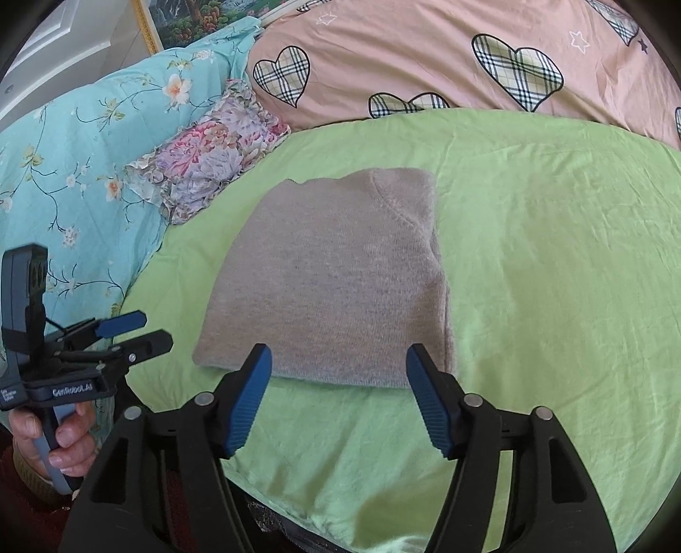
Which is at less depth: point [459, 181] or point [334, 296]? Point [334, 296].
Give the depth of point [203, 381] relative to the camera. Approximately 18.8 centimetres.
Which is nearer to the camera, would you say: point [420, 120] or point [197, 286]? Point [197, 286].
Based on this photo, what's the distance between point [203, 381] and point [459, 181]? Approximately 39.5 centimetres.
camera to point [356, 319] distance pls Approximately 17.1 centimetres.
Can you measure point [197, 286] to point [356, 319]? Approximately 21.0 centimetres.
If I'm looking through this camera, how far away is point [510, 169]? Approximately 32.0 centimetres.
